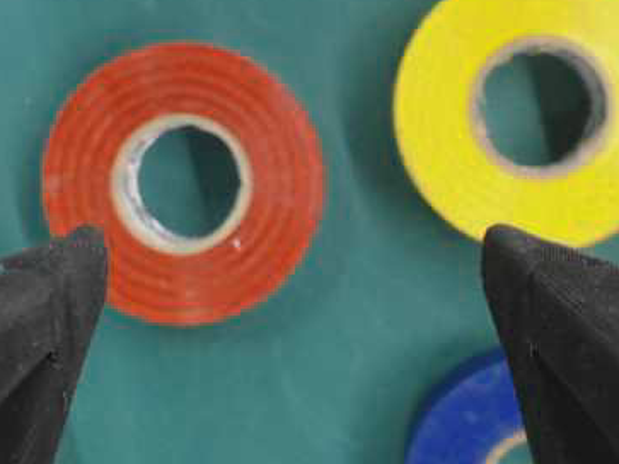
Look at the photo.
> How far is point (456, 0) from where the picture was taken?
around 0.282 metres
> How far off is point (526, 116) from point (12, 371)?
around 0.203 metres
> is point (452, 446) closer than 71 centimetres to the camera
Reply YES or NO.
YES
